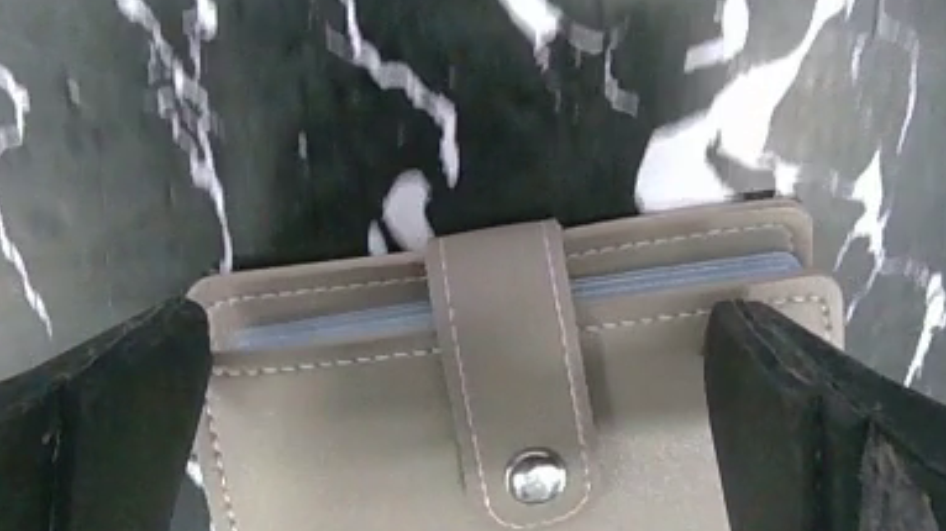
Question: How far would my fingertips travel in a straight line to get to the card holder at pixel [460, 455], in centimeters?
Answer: Roughly 2.1 centimeters

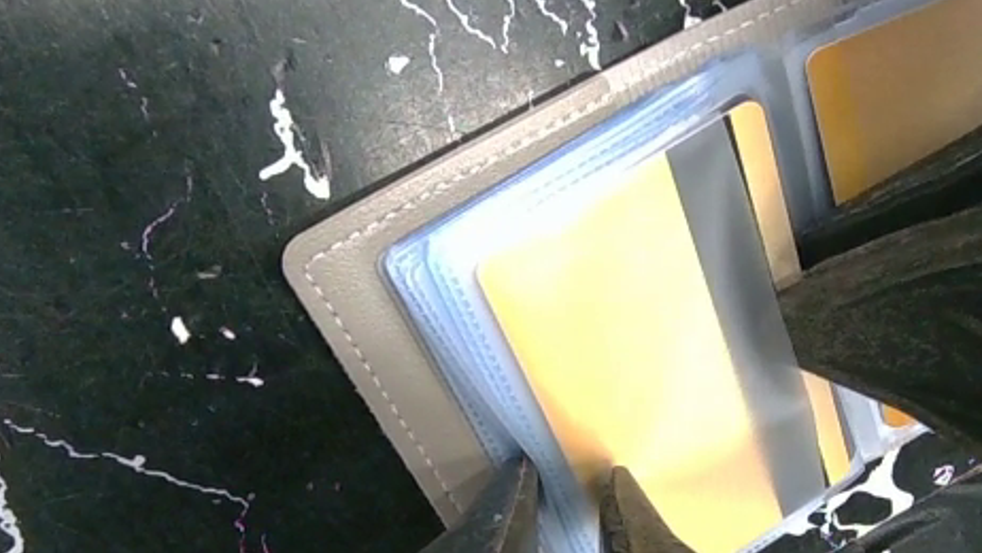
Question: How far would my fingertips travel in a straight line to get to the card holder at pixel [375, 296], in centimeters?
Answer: Roughly 4.7 centimeters

